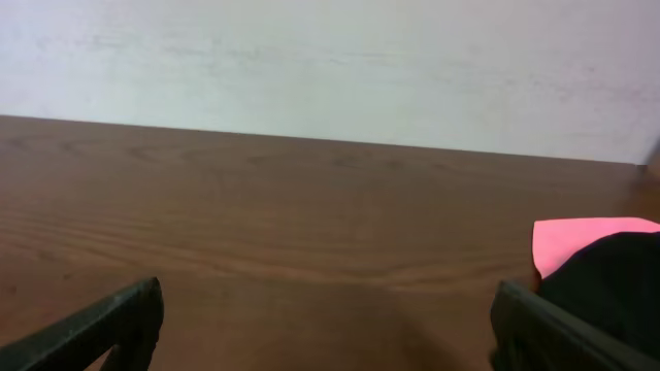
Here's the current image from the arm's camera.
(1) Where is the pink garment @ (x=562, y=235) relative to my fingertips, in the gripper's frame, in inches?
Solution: Shift 11.2 in right, 6.1 in down and 10.7 in forward.
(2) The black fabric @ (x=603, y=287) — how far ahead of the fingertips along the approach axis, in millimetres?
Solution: About 168 mm.
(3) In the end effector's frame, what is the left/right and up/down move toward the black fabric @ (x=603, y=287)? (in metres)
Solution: To center the black fabric @ (x=603, y=287) on the tool axis, the gripper moves 0.253 m right and 0.141 m down.
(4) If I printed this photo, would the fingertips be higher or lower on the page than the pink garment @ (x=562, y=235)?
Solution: The fingertips are lower in the photo.
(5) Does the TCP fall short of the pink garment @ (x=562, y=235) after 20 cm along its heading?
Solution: yep
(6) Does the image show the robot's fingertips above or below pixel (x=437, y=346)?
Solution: The robot's fingertips appear above pixel (x=437, y=346) in the image.
